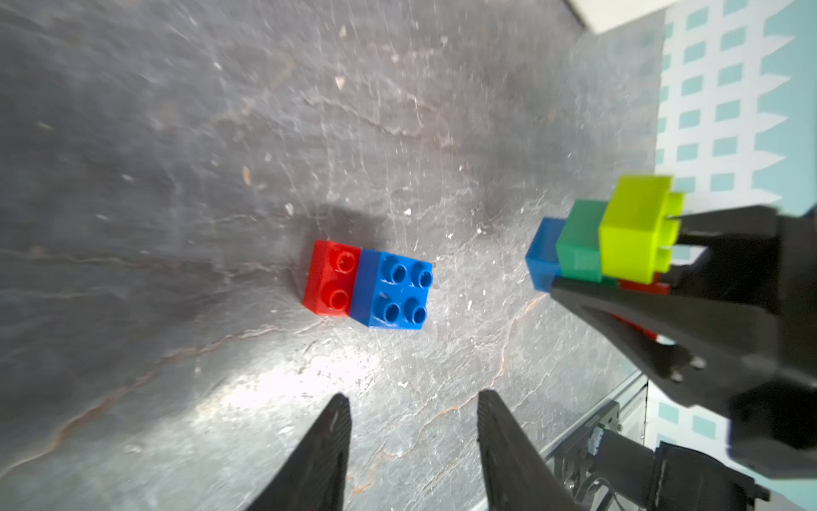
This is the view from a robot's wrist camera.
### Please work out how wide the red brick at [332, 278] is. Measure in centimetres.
Approx. 2.3 cm.

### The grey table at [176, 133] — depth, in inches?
Approx. 4.3 in.

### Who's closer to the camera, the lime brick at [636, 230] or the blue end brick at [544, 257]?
The lime brick.

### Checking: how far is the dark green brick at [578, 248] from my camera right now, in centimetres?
Approx. 14.0 cm.

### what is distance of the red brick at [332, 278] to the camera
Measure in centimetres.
Approx. 13.0 cm.

